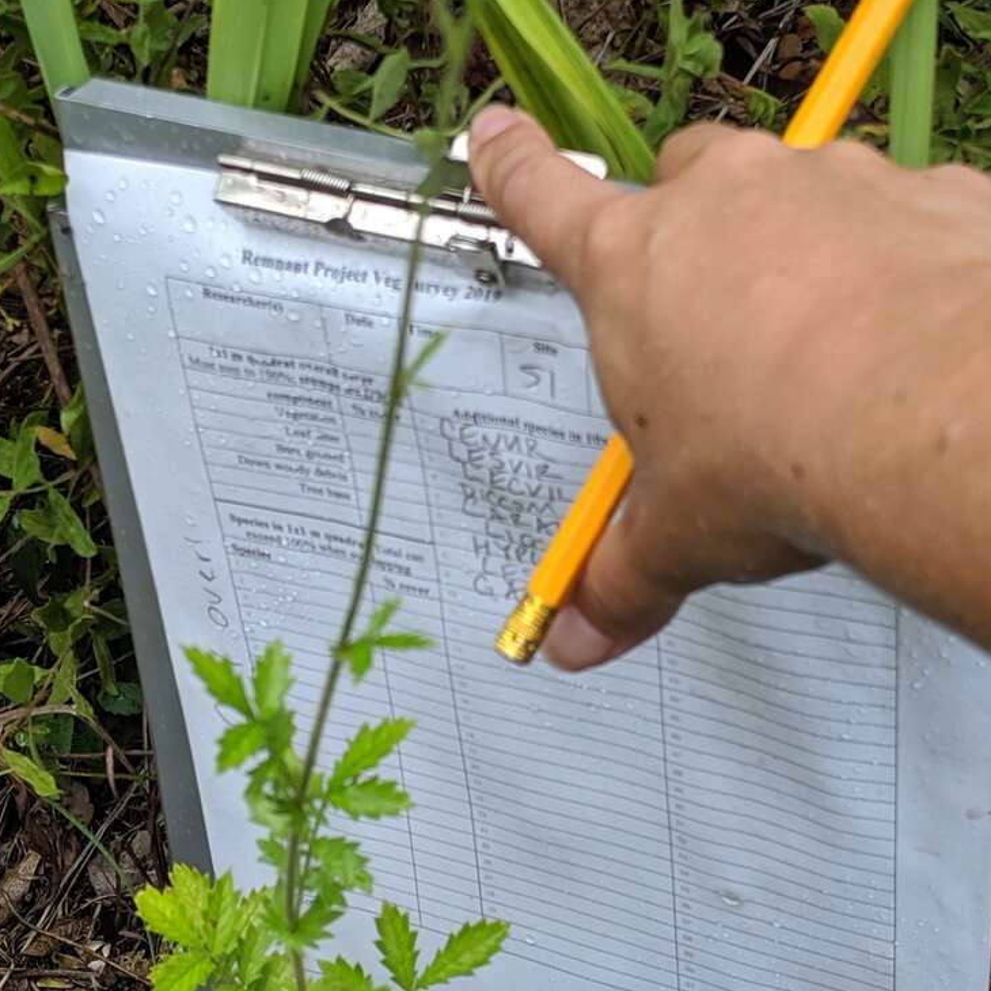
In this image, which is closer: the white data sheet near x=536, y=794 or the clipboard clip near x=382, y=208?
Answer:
the clipboard clip
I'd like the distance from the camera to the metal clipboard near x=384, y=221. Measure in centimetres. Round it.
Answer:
49 cm
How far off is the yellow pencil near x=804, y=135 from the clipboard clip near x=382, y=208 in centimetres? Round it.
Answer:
10 cm
